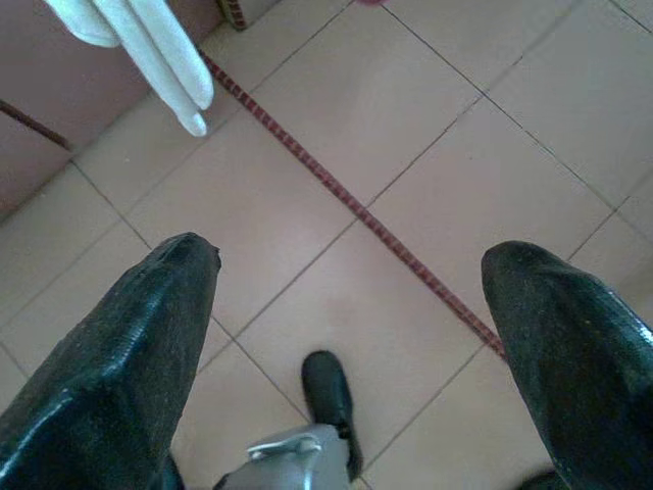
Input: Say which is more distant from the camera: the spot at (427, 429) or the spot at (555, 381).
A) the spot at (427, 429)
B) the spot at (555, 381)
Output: A
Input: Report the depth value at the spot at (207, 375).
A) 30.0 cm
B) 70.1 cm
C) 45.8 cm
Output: B
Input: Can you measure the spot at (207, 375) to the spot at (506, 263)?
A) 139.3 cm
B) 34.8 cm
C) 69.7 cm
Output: C
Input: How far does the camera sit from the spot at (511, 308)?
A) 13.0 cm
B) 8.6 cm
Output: B
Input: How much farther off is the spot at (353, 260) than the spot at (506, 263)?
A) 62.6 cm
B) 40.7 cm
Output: A
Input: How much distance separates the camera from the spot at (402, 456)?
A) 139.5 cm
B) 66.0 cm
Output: B
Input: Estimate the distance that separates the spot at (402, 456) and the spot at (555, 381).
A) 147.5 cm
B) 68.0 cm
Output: B
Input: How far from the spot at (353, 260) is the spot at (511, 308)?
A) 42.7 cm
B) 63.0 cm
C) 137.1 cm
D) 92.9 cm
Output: B
